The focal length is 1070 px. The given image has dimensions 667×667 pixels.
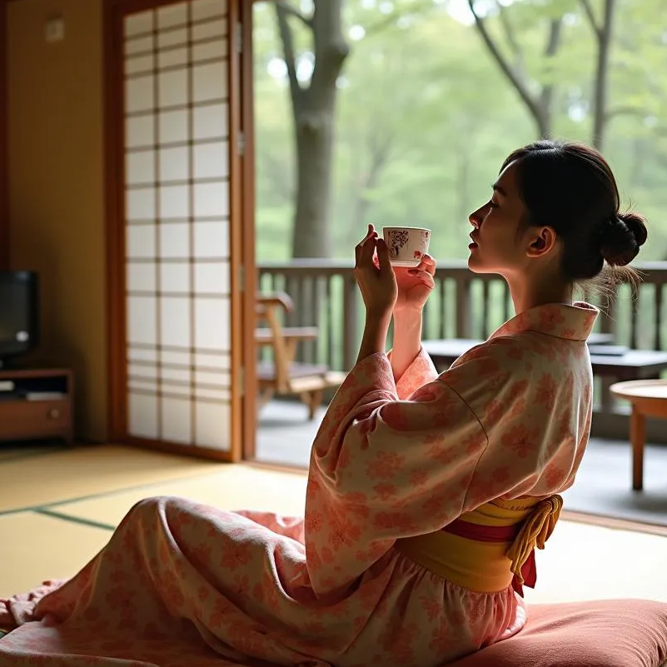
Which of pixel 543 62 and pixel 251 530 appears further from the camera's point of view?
pixel 543 62

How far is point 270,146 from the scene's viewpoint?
14.1m

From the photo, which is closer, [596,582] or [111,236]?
[596,582]

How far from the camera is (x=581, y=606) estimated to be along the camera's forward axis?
234cm

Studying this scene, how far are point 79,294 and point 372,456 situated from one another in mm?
3986

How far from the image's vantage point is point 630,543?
11.0 feet

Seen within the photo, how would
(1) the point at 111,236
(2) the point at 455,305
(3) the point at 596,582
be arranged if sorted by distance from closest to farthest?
(3) the point at 596,582, (1) the point at 111,236, (2) the point at 455,305

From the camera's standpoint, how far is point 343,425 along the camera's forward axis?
6.25ft

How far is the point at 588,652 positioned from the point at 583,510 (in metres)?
1.91

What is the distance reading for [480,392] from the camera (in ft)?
6.08

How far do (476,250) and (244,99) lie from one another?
3.06 m

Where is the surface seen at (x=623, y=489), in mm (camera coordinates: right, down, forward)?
(1170, 629, 4313)

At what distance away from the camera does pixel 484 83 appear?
1232 cm

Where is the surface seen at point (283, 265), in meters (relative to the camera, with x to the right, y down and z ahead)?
(-0.35, -0.48, 7.42)

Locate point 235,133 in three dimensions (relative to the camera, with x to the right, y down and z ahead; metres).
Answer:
(-0.44, -0.90, 4.81)

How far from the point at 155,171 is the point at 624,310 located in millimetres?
6158

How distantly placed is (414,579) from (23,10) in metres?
4.72

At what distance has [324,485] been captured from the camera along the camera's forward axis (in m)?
1.96

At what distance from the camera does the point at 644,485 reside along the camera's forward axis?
14.3 feet

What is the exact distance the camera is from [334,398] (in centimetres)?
196

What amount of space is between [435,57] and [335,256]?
10.4 ft

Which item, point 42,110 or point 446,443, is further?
point 42,110

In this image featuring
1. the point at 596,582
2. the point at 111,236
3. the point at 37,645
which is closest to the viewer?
the point at 37,645
